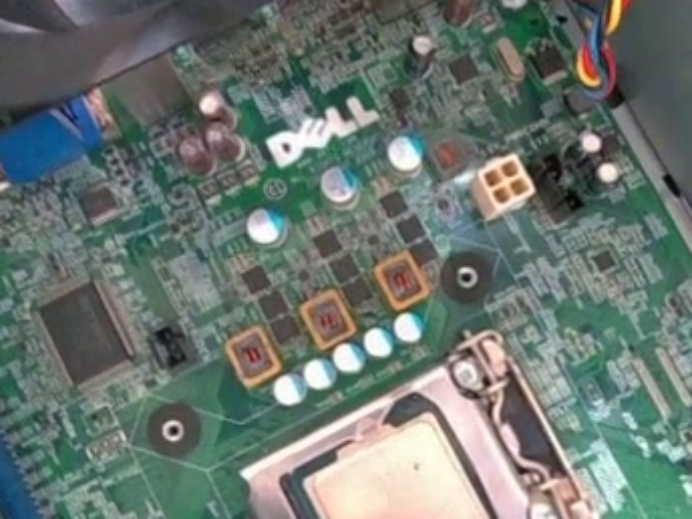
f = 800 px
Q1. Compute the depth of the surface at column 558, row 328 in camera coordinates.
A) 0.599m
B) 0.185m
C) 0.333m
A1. B)

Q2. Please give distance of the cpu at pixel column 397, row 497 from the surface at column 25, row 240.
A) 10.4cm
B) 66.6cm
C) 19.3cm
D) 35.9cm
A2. A)

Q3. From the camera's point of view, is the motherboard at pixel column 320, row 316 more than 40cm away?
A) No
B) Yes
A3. A)

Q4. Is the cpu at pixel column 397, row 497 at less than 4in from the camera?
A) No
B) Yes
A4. A)

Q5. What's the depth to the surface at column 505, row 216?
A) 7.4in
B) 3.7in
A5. A)

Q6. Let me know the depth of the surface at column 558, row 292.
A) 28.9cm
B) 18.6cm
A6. B)

